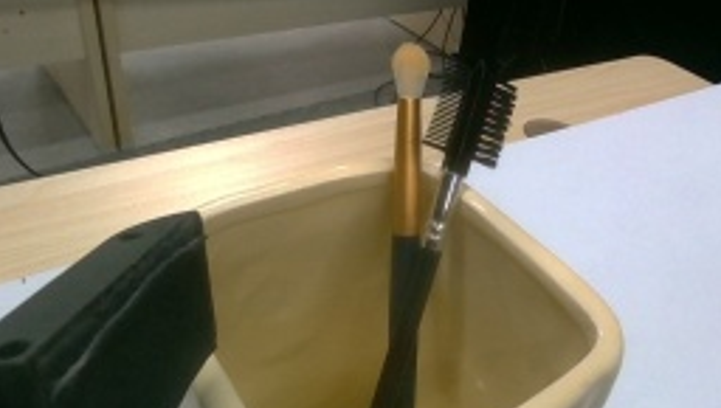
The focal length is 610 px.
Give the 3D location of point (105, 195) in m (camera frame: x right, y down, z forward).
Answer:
(-0.136, -0.005, 0.348)

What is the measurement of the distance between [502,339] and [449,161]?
0.158ft

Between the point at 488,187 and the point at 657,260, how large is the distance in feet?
0.336

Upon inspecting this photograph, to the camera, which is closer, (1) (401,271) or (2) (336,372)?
(1) (401,271)

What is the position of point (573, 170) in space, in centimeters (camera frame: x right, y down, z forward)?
(13.7, -2.2, 37.9)

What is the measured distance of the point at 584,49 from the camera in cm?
140.1

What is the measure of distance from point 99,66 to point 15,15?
0.176 m

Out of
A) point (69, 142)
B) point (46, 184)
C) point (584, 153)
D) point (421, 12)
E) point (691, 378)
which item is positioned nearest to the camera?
point (691, 378)

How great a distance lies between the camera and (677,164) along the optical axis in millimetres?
398

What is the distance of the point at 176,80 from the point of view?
154.2 centimetres

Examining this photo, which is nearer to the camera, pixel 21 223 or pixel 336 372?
pixel 336 372

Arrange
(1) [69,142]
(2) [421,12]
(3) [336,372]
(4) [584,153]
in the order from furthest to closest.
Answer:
(2) [421,12] > (1) [69,142] > (4) [584,153] > (3) [336,372]

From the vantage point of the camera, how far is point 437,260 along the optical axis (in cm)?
15.4

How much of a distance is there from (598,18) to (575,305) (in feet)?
4.518

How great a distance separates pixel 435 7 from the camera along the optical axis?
1.796 m

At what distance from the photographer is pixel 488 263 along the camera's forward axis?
0.153 m

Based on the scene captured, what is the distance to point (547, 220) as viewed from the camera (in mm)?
333

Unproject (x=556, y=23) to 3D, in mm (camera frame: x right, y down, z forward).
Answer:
(480, -442, 1442)

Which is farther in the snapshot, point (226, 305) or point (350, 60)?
point (350, 60)

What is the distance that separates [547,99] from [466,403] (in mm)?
378

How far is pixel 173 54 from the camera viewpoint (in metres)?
1.518

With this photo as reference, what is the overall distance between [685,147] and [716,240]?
10.9cm

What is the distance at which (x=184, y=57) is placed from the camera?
1.538 m
